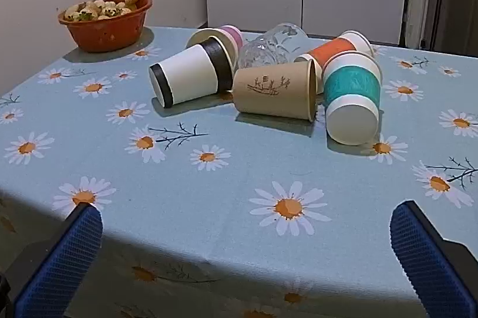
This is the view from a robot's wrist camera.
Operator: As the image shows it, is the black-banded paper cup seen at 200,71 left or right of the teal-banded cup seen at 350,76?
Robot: Left
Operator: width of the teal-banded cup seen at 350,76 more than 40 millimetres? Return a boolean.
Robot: True
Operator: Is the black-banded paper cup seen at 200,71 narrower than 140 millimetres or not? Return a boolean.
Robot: True
